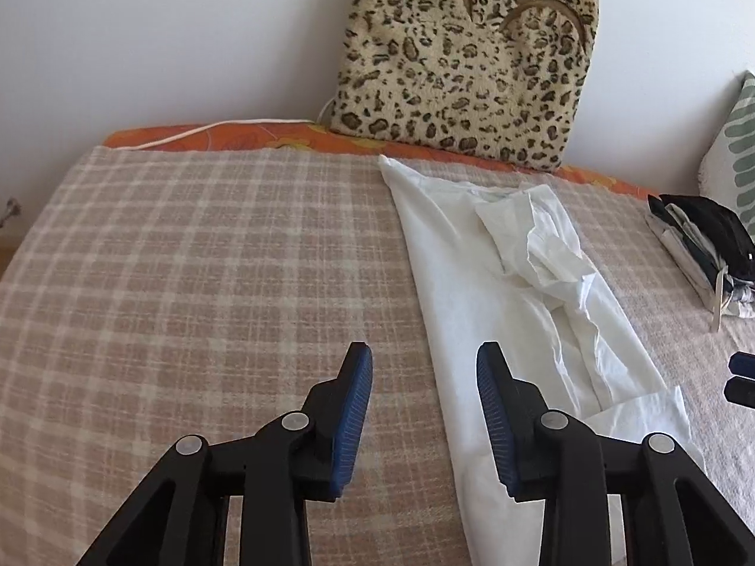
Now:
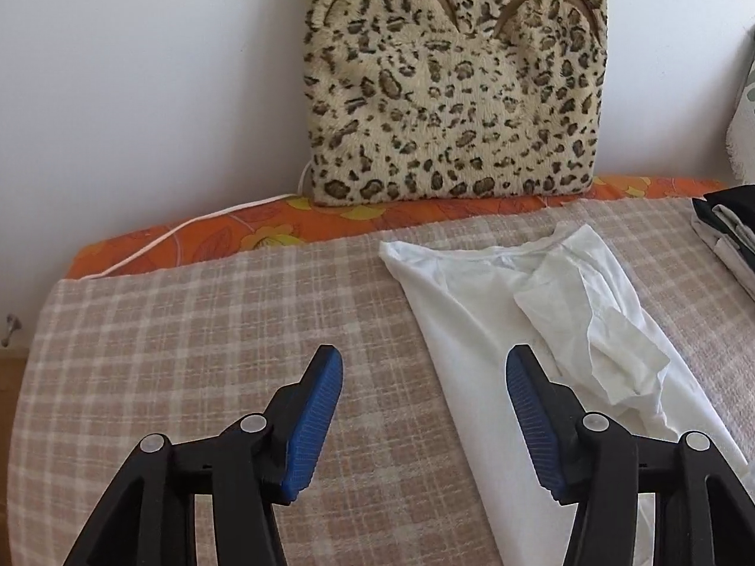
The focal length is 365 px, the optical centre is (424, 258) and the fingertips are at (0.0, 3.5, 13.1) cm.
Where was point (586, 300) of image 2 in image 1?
[532, 221]
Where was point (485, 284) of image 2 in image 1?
[454, 199]
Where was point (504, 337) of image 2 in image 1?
[464, 234]
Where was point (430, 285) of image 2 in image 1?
[413, 187]
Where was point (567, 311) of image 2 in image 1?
[515, 223]
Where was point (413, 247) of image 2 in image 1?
[404, 167]
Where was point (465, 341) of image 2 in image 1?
[433, 226]
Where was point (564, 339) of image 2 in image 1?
[509, 241]
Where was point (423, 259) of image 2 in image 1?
[410, 174]
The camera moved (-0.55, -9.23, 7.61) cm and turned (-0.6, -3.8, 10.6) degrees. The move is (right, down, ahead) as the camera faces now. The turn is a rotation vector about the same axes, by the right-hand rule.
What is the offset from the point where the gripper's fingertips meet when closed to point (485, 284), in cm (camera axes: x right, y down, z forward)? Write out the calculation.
Same point in image 1: (454, 199)
Lens distortion: small
Corrected for the turn = (454, 199) rotated by (0.6, 3.8, -10.6) degrees = (467, 188)
Shift in y = 188 - 284 = -96 px
Pixels from centre = 188 - 258 = -70 px
Depth = (focal length * move down - pixels from centre * move ahead) / shift = (365 * (-9.23) - (-70) * 7.61) / (-96) = (-3368.95 - (-532.7)) / (-96) = -2836.25 / (-96) = 29.5 cm
Right of the camera = (x - centre x) * depth / focal length = (485 - 424) * 29.5 / 365 = 4.9 cm
Down from the camera = (y - centre y) * depth / focal length = (284 - 258) * 29.5 / 365 = 2.1 cm
Offset = (right, down, depth) - fingertips = (4.9, 2.1, 29.5) - (0.0, 3.5, 13.1) = (4.9, -1.4, 16.4) cm
Would closing now pinch that exact spot? no
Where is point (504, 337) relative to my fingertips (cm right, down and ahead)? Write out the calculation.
Same point in image 1: (464, 234)
Lens distortion: small
Corrected for the turn = (464, 234) rotated by (0.6, 3.8, -10.6) degrees = (483, 221)
Shift in y = 221 - 337 = -116 px
Pixels from centre = 221 - 258 = -37 px
Depth = (focal length * move down - pixels from centre * move ahead) / shift = (365 * (-9.23) - (-37) * 7.61) / (-116) = (-3368.95 - (-281.57)) / (-116) = -3087.38 / (-116) = 26.6 cm
Right of the camera ~ 6.0 cm
Down from the camera ~ 5.9 cm
Offset = (right, down, depth) - fingertips = (6.0, 5.9, 26.6) - (0.0, 3.5, 13.1) = (6.0, 2.4, 13.5) cm
Would closing now pinch that exact spot? no
